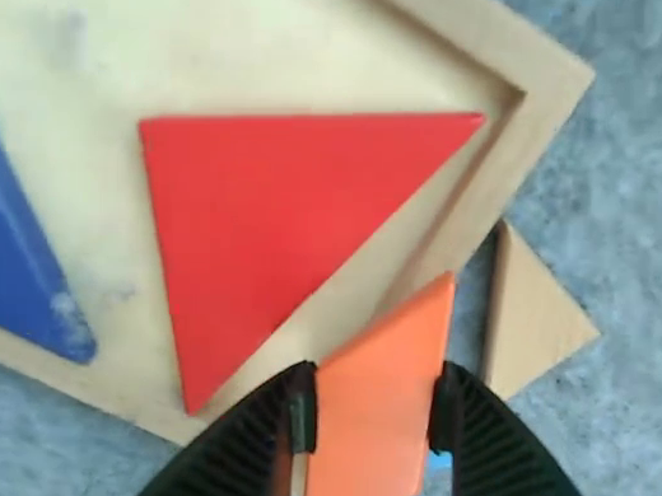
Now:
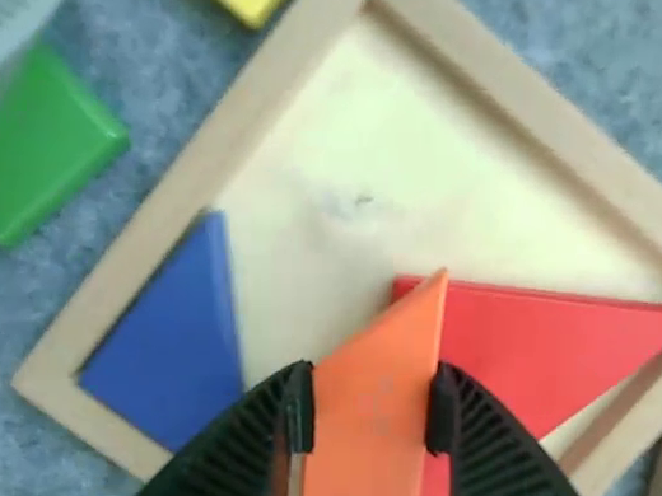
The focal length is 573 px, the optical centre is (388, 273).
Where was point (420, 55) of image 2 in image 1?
out of view
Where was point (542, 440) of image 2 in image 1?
[370, 269]
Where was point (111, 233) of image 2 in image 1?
out of view
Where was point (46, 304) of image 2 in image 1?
out of view
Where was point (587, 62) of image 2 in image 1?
out of view
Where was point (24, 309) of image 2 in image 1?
out of view
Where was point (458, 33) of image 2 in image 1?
out of view
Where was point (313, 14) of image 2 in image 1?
out of view
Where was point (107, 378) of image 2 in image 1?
out of view
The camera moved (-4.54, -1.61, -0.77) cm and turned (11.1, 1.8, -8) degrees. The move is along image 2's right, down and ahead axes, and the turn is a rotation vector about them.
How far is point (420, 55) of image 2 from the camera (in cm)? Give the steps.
In image 1: out of view, so can't triangulate
Estimated depth ≈ 11.7 cm
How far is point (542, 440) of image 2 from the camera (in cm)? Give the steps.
In image 1: (370, 269)
Lens distortion: small
Without the rotation = (370, 269) rotated by (-11.1, -1.8, 8) degrees = (344, 377)
Parallax in x = 344 − 542 = -198 px
Pixels from centre = 344 − 388 = -44 px
Depth = (focal length × move right − pixels from centre × move ahead) / parallax = (573 × (-4.54) − (-44) × (-0.77)) / (-198) = (-2601.42 − 33.88) / (-198) = -2635.3 / (-198) = 13.3 cm
